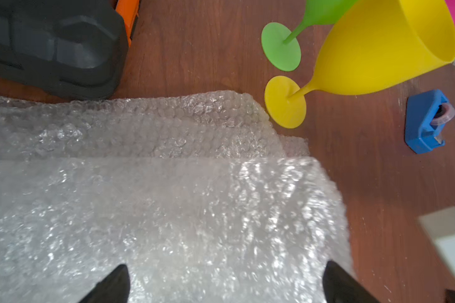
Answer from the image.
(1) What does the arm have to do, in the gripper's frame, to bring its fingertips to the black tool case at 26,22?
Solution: Go 11.8 cm left, 9.4 cm up and 7.9 cm forward.
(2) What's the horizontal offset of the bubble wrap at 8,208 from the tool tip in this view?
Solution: 15.5 cm left.
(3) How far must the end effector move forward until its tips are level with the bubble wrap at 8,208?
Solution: Roughly 5.1 cm ahead of the tips.
